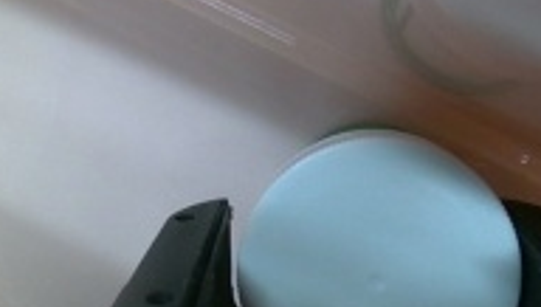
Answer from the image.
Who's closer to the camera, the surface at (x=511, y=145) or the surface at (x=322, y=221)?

The surface at (x=322, y=221) is the nearer one.

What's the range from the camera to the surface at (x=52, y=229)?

I'd estimate 14.9 cm.

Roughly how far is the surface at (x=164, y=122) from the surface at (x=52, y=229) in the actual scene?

My estimate is 3.8 cm.

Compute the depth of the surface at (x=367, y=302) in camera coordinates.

It's about 8.2 cm away.

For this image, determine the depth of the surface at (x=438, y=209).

The camera is 8.2 cm from the surface at (x=438, y=209).

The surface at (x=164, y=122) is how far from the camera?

It's 14.3 cm away.

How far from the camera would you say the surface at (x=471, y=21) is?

The depth is 13.3 cm.

